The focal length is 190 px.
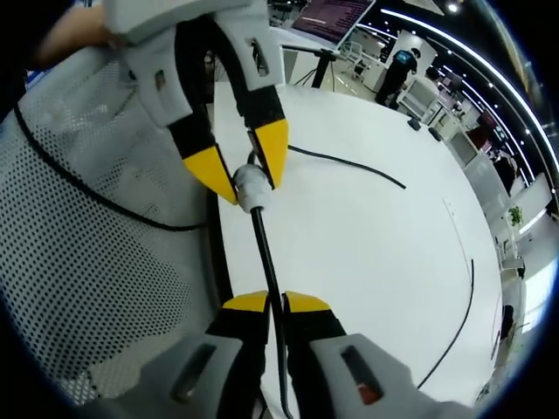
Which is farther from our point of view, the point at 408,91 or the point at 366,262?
the point at 408,91

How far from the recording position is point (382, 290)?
0.713 ft

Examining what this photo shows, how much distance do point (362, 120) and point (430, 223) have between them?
32.7 centimetres

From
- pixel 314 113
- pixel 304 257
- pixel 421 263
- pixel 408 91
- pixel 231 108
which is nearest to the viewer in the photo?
pixel 304 257

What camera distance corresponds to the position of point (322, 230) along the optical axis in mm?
242

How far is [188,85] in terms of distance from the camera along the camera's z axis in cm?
7.0

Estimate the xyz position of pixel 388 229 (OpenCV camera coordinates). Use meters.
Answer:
(0.183, 0.029, 0.271)

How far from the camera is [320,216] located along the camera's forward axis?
0.825ft

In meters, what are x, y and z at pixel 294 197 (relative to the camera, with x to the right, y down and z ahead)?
(0.022, -0.020, 0.257)

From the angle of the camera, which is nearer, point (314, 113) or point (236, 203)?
point (236, 203)

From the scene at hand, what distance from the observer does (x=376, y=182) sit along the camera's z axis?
12.54 inches

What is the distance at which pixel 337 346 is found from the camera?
5.1 centimetres

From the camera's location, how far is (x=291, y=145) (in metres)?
0.300

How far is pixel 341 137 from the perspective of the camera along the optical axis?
1.184 feet

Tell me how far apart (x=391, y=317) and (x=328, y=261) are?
13.7cm

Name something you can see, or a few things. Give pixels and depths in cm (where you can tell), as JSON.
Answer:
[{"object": "cable", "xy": [262, 244]}, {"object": "gland", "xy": [247, 186], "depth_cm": 10.9}]

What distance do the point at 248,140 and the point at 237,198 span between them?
0.696ft

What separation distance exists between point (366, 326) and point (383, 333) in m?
0.036
